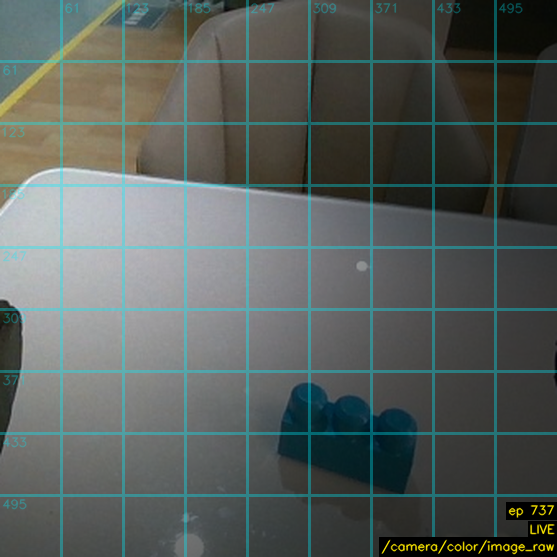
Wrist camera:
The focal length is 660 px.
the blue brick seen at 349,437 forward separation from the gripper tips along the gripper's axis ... 22.7 cm
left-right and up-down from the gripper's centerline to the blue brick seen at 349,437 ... right by 7.5 cm, down by 30.2 cm
